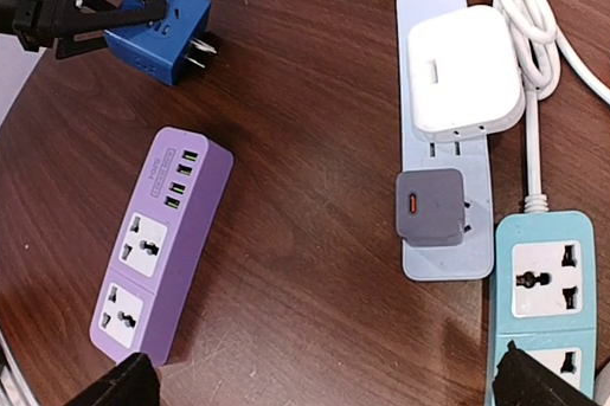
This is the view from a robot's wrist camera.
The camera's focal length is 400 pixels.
Tell me whether the purple power strip at (x=185, y=175) needs to go down or up in the image to reach the pale grey power strip at (x=469, y=259).
down
Tell me whether the purple power strip at (x=185, y=175) is left or right of the pale grey power strip at (x=469, y=259) in the image.
left
